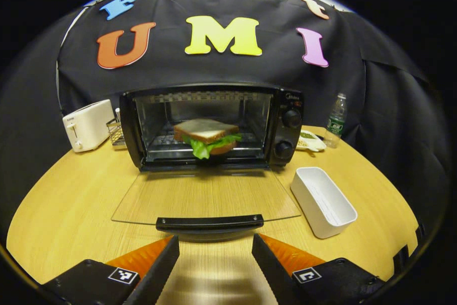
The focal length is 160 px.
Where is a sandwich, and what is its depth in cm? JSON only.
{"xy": [211, 137], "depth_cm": 26.6}
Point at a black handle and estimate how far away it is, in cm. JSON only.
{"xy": [209, 225], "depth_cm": 17.7}
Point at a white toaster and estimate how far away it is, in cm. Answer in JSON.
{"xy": [84, 122], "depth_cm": 32.9}
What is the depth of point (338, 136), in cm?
39.0
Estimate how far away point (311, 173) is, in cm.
26.3
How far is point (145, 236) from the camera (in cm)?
19.4
